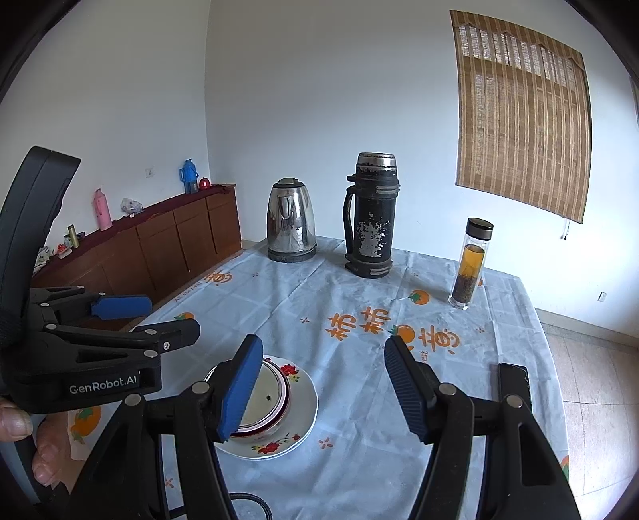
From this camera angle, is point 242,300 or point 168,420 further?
point 242,300

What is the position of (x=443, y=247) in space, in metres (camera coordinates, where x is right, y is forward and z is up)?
(0.966, 1.771, 0.224)

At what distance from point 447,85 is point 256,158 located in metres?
1.847

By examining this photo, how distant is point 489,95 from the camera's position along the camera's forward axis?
109.0 cm

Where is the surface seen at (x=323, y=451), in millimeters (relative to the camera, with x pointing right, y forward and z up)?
(2, 277, -244)

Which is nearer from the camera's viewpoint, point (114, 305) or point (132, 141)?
point (114, 305)

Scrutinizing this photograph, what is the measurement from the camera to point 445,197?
62.95 inches

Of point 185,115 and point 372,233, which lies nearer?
point 372,233

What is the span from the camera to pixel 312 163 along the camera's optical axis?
6.433 feet

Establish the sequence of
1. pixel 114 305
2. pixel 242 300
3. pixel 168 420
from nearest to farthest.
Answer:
pixel 168 420
pixel 114 305
pixel 242 300

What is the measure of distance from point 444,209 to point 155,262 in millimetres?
2424

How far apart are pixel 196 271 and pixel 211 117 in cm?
176.9

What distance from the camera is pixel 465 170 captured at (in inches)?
57.30

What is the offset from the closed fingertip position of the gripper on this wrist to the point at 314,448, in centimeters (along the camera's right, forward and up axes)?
(-1.2, 15.2, -20.5)

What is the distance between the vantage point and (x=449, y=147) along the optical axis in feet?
4.637

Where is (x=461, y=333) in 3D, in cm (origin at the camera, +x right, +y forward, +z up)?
(30.4, 46.6, -12.8)

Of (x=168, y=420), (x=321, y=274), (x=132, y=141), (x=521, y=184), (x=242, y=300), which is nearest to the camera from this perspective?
(x=168, y=420)

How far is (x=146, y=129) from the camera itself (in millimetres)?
1651

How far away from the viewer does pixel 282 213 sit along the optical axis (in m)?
0.702

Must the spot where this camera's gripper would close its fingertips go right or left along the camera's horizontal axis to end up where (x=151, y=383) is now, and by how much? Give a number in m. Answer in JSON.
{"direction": "left", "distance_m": 0.087}

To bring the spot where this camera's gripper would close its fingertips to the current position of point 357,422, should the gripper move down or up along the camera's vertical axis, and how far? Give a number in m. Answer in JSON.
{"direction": "down", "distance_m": 0.182}

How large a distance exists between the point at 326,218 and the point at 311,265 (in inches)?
58.61

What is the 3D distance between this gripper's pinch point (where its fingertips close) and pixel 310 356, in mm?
328

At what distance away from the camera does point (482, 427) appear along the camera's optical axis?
6.1cm

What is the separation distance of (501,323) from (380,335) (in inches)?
12.73

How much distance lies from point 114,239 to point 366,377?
2.001 meters

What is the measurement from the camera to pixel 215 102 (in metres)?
2.055
